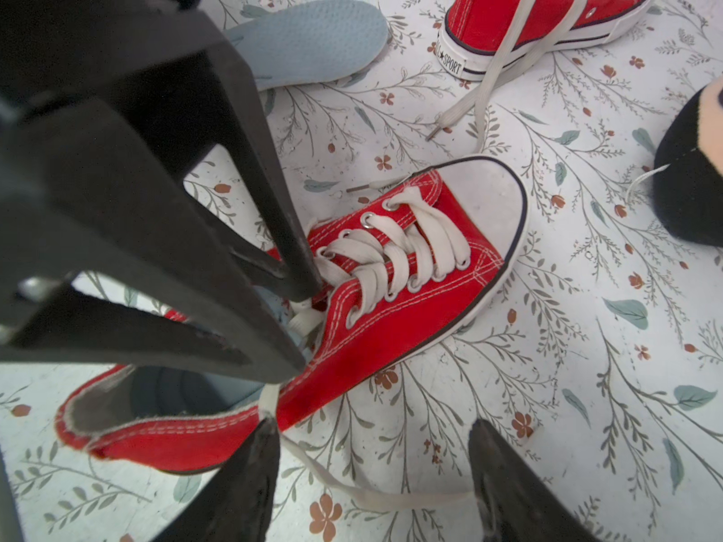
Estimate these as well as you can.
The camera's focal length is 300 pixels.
sensor-to-spot at <424, 252> distance (cm) = 15.3
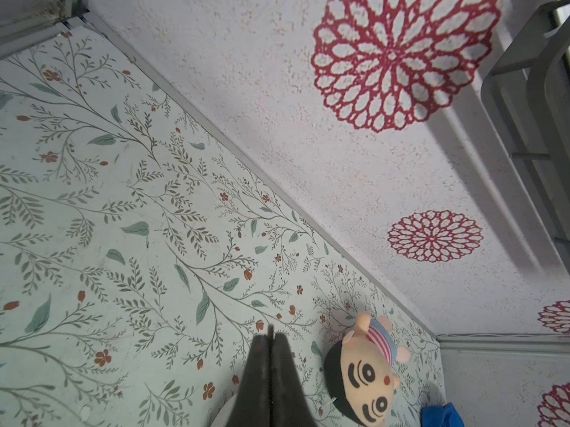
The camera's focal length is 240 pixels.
sensor-to-spot at <359, 202> distance (cm) = 50.0
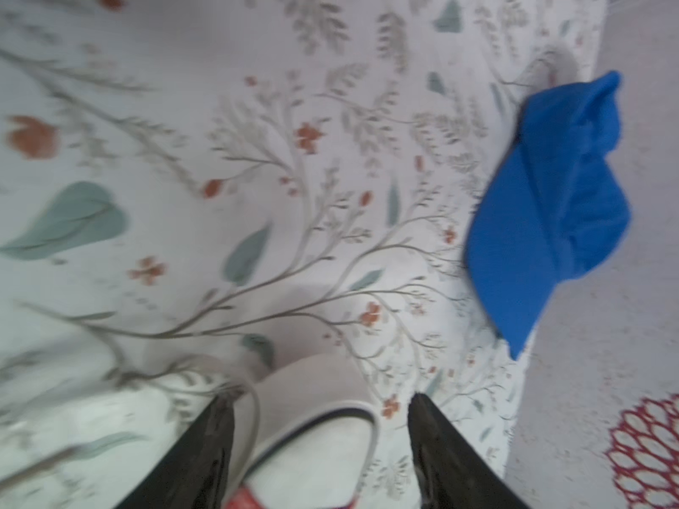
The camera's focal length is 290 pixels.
sensor-to-spot at <200, 43> distance (cm) = 10.6
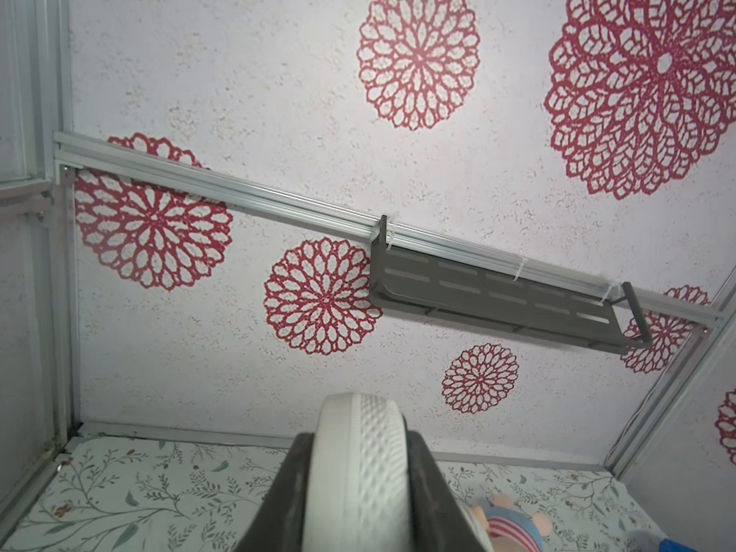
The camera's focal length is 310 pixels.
sensor-to-spot at <40, 116> distance (cm) = 36.0
